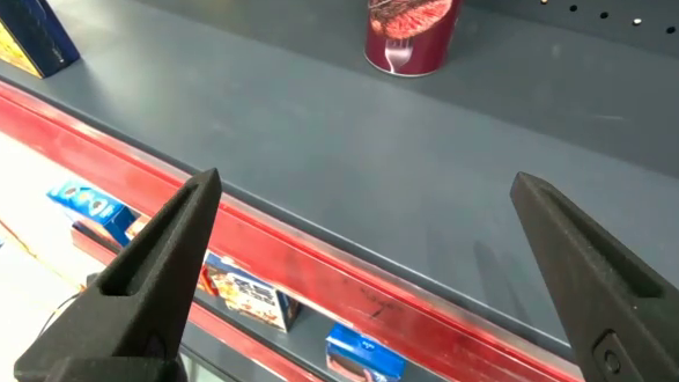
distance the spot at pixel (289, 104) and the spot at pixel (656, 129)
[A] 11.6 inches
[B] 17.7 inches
[A] 11.6 inches
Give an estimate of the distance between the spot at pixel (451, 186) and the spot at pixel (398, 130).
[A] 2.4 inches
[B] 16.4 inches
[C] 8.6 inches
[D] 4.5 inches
[A] 2.4 inches
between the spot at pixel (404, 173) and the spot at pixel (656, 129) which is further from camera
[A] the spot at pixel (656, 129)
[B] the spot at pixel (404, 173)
[A] the spot at pixel (656, 129)
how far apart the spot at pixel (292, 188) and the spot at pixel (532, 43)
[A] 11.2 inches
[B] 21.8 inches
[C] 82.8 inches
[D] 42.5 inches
[A] 11.2 inches
